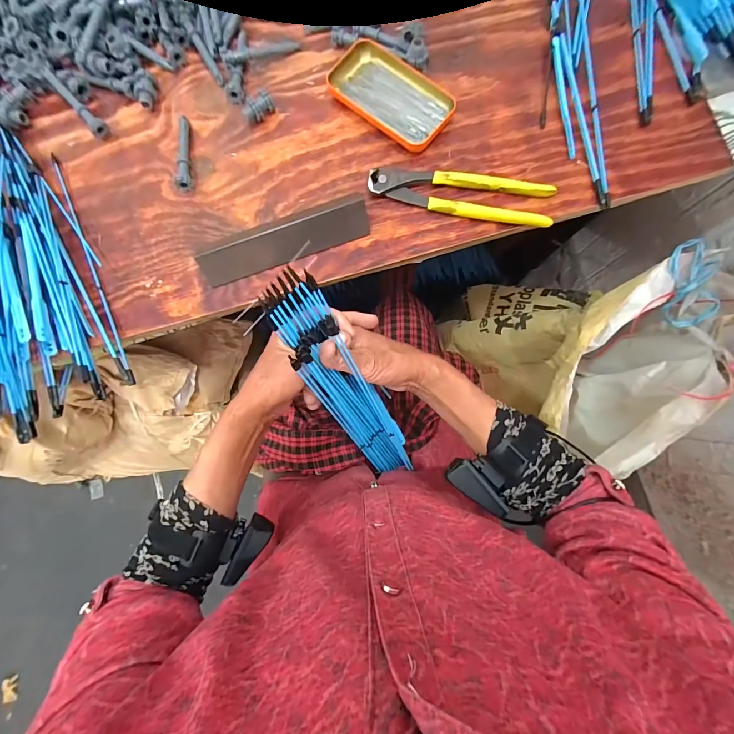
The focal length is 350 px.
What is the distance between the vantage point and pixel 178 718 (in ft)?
0.570

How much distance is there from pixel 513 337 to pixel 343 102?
0.479 meters

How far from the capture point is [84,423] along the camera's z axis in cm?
74.0

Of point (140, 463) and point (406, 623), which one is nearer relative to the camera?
point (406, 623)

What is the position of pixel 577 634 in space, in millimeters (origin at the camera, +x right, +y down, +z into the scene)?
(111, 142, 185)

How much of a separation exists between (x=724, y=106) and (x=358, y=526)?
25.85 inches

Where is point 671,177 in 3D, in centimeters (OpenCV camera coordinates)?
(34.5, -21.5, 39.6)

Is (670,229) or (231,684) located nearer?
(231,684)

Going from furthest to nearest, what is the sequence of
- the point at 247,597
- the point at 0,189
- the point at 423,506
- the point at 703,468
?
the point at 703,468 > the point at 0,189 > the point at 423,506 > the point at 247,597

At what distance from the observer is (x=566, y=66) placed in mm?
411

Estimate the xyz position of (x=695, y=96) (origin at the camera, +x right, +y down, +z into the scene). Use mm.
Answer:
(380, -314, 405)

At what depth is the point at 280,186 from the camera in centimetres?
41.5

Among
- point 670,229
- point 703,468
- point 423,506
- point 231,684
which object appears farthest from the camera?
point 703,468

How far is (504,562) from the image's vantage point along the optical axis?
25.5 centimetres

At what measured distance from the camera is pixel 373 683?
0.161 m

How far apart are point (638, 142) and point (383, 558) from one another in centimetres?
51.7

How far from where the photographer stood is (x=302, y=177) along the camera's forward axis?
1.361 feet

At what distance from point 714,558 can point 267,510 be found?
43.76 inches

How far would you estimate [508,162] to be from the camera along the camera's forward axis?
40.7 centimetres

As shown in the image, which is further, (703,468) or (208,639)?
(703,468)

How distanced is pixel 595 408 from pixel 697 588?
0.422 m

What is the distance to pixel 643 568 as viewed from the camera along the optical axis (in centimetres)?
24.3

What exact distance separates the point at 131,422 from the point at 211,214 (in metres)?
0.620
